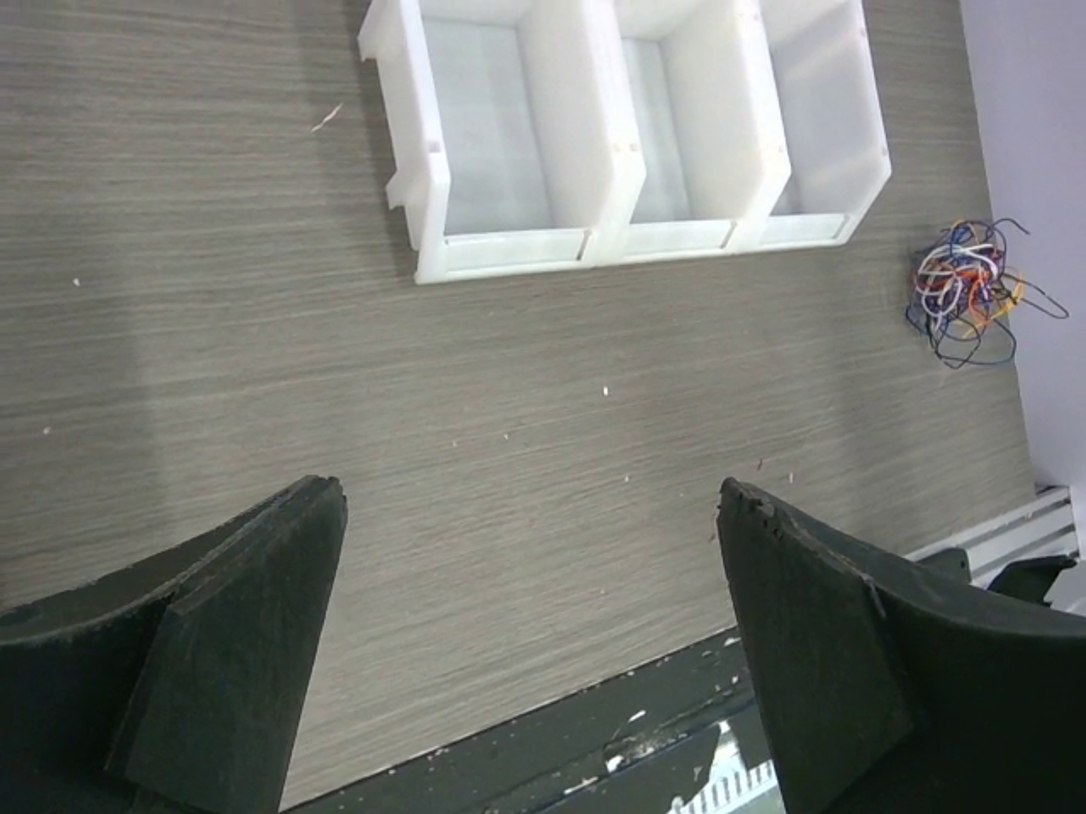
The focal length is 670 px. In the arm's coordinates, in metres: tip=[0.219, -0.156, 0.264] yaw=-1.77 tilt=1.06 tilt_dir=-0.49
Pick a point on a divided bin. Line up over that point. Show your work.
Divided bin: pixel (574, 134)
Going straight down, the gripper lands at: (328, 489)
Offset right in the picture ≈ 0.125 m
Offset up in the picture ≈ 0.212 m
Picture right, in the arm's axes = (cos(yaw), sin(yaw)) = (cos(-1.77), sin(-1.77)) = (-0.198, -0.980)
Picture up, in the arm's axes = (-sin(yaw), cos(yaw)) = (0.980, -0.198)
Move = offset right · picture right + offset up · picture up = 0.125 · (-0.198, -0.980) + 0.212 · (0.980, -0.198) = (0.183, -0.164) m
New position = tip + move = (0.219, -0.156) + (0.183, -0.164) = (0.402, -0.320) m
Length of the move = √(0.183² + (-0.164)²) = 0.246 m
Lined up already (within 0.02 m)? 0.246 ≥ 0.02, so no
